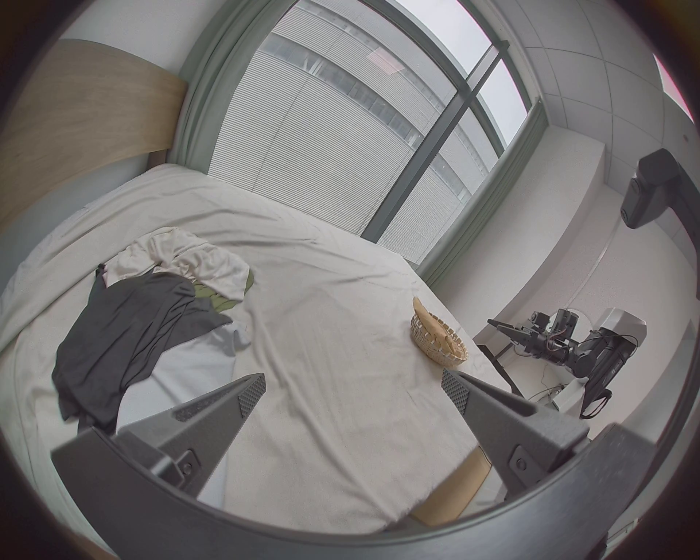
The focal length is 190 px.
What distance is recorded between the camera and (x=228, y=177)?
997 millimetres

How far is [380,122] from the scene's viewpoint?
1.110 m

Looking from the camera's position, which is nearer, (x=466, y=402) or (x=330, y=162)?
(x=466, y=402)

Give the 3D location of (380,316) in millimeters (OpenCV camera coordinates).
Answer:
(117, 135, 700)

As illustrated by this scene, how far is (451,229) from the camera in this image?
177.2 cm

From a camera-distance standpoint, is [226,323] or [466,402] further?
[226,323]

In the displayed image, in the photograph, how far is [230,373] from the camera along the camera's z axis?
0.897 feet

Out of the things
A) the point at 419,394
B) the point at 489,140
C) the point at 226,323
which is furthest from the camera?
the point at 489,140

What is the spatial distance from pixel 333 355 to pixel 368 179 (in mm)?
1363

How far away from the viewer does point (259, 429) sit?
0.763 ft

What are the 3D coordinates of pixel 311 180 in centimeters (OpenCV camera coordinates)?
(-27.1, -70.5, 122.9)

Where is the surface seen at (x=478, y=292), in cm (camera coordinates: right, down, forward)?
(139.7, 13.2, 179.4)

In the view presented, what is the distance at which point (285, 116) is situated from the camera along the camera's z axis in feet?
2.984

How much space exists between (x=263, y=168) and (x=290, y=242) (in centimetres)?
72.2

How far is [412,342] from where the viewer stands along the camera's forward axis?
662mm

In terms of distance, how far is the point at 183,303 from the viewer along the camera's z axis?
278mm

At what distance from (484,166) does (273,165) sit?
1.995m

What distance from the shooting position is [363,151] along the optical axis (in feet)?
3.998

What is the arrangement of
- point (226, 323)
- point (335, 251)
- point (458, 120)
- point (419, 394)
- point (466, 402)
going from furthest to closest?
point (458, 120) → point (335, 251) → point (419, 394) → point (226, 323) → point (466, 402)

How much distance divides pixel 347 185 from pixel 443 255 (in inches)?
49.07

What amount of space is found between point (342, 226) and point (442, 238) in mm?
1064

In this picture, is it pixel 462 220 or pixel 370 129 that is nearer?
pixel 370 129

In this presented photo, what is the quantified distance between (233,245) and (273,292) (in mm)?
222
